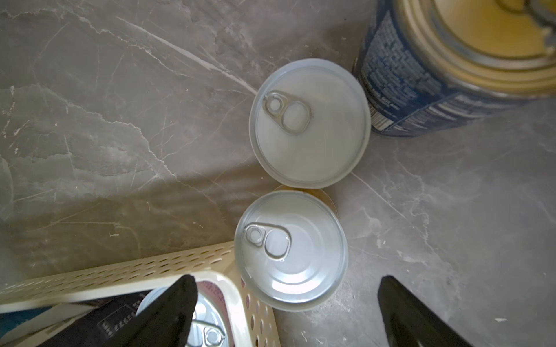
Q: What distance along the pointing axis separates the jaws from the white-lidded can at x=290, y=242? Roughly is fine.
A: ~4 centimetres
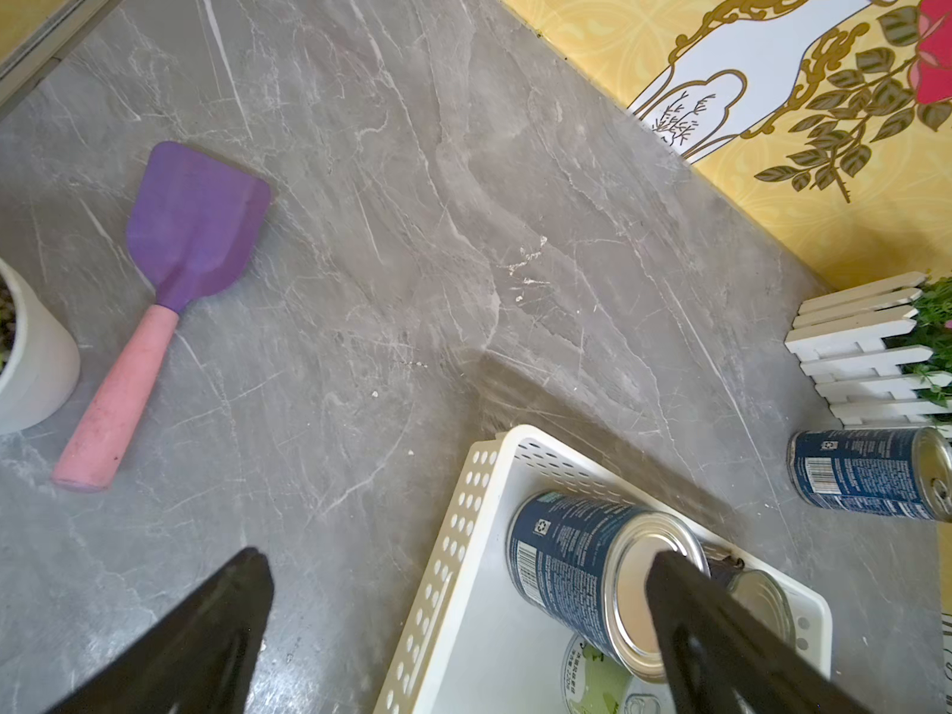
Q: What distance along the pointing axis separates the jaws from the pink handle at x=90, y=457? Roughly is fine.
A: ~10 centimetres
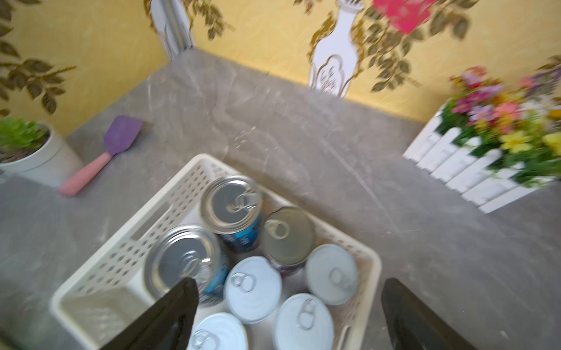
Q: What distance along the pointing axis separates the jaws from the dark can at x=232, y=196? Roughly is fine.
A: ~17 centimetres
